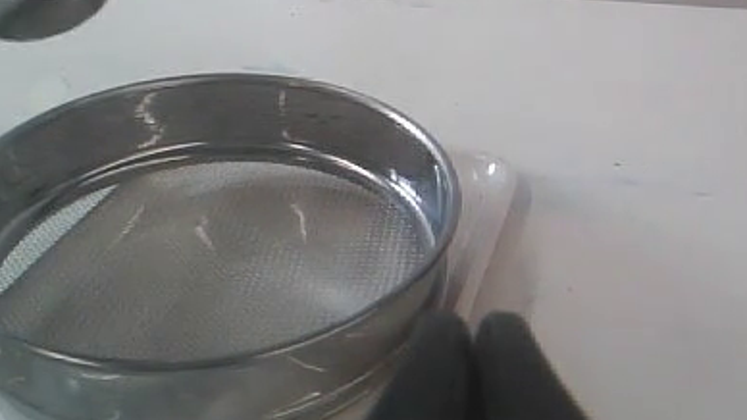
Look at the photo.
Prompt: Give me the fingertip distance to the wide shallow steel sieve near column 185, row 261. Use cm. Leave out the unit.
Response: 32.3

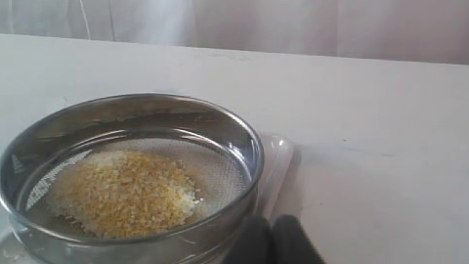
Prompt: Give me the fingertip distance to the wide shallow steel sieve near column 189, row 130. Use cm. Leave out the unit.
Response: 35.7

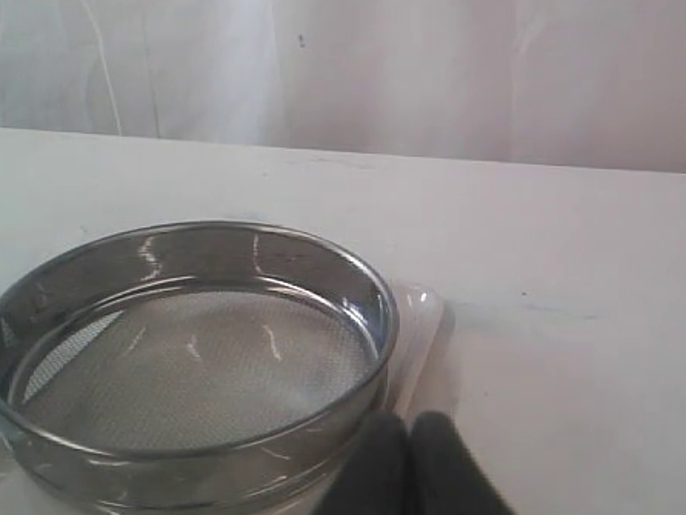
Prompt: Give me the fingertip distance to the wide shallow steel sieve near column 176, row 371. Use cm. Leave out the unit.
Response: 32.4

